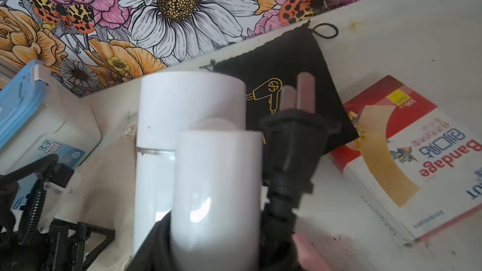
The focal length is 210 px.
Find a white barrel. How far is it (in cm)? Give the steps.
Pixel: (216, 207)
Edges: (172, 206), (260, 208)
Span in pixels = √((260 − 172)² + (208 − 206)²) = 88 px
Actual span ≈ 3.0 cm
Distance = focal length × actual span ÷ span in pixels = 210 × 3.0 ÷ 88 = 7.2 cm
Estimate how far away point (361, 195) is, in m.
0.22
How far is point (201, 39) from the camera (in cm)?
51.8
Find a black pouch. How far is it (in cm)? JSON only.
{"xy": [268, 67], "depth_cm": 37.3}
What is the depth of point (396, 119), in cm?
22.3
